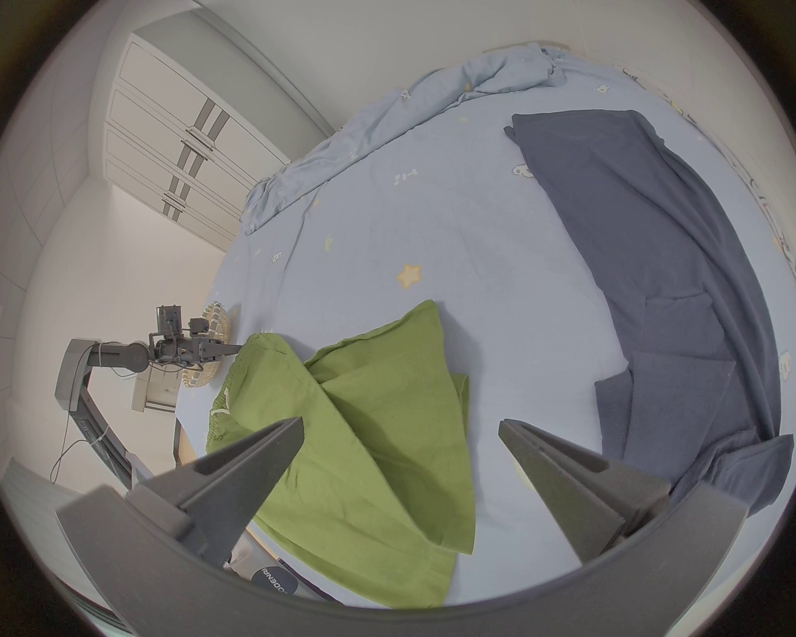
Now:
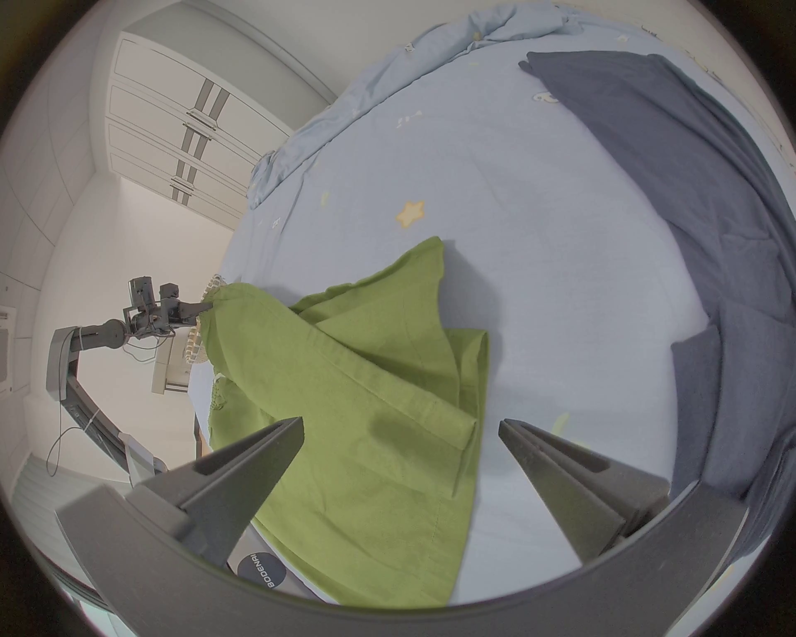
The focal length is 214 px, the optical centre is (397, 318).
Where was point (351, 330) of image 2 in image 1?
[369, 374]
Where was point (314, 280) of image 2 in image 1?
[324, 323]
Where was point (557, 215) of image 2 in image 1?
[522, 287]
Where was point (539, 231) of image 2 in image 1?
[508, 300]
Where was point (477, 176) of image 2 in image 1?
[463, 248]
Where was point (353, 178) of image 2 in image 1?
[355, 228]
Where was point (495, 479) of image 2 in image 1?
[477, 477]
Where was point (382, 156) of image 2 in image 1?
[382, 211]
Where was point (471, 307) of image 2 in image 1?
[457, 357]
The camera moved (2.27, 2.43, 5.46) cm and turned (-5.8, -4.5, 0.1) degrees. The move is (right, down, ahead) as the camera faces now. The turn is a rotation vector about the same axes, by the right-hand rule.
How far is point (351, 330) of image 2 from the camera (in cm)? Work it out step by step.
Same point in image 1: (369, 374)
Lens distortion: small
Corrected for the turn = (369, 374) rotated by (5.8, 4.5, -0.1) degrees = (386, 351)
Shift in x = 386 - 351 = 35 px
Pixels from centre = 386 - 397 = -11 px
Depth = (focal length * move right - pixels from centre * move ahead) / shift = (214 * 2.27 - (-11) * 5.46) / 35 = (485.78 - (-60.06)) / 35 = 545.84 / 35 = 15.6 cm
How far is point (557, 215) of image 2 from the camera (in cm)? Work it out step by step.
Same point in image 1: (522, 287)
Lens distortion: too large to triangulate
Estimated depth ~ 12.0 cm
